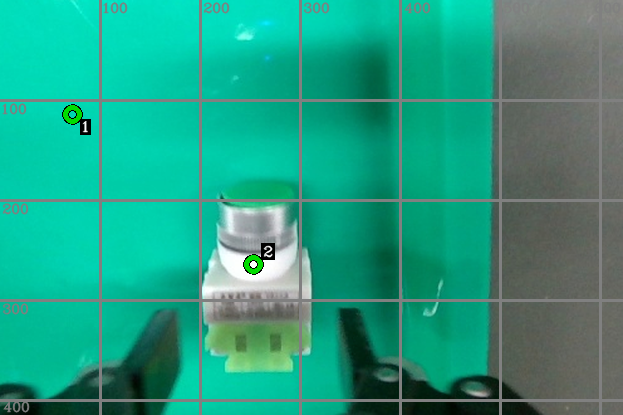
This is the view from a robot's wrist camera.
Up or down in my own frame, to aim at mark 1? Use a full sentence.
In the gripper's camera frame, the direction toward mark 1 is up.
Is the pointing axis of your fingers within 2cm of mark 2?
no
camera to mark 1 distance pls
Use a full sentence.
The camera sees mark 1 at a depth of 17.2cm.
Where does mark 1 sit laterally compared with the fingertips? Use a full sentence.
For the fingers to line up with mark 1, the hand should shift 6.7cm to the left.
